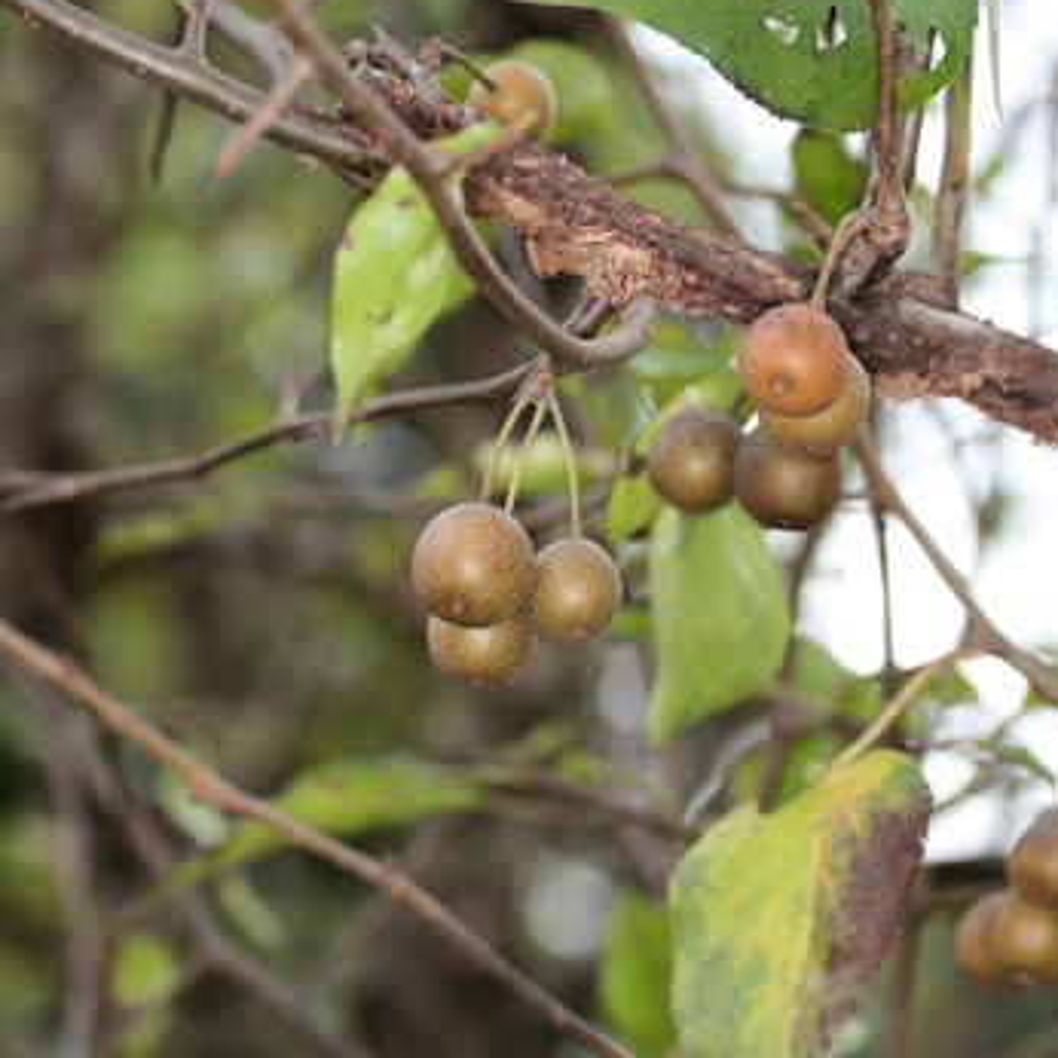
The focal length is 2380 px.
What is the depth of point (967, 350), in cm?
24.2
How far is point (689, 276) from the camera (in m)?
0.23
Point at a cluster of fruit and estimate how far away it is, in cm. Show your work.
Location: (784, 429)
Edge pixels: (695, 512), (845, 337)
Size in the image = √((845 − 695)² + (512 − 337)²) = 230 px
Actual size ≈ 2.2 cm
Depth = focal length × actual size ÷ size in the image = 2380 × 2.2 ÷ 230 = 22.8 cm
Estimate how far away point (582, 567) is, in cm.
22.6
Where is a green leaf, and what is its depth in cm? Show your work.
Location: (344, 805)
Edge pixels: (172, 876), (460, 772)
Size in the image = √((460 − 172)² + (876 − 772)²) = 306 px
Actual size ≈ 4.1 cm
Depth = focal length × actual size ÷ size in the image = 2380 × 4.1 ÷ 306 = 31.9 cm
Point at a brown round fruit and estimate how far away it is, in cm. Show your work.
Location: (472, 567)
Edge pixels: (423, 530), (527, 600)
Size in the image = √((527 − 423)² + (600 − 530)²) = 125 px
Actual size ≈ 1.2 cm
Depth = focal length × actual size ÷ size in the image = 2380 × 1.2 ÷ 125 = 22.8 cm
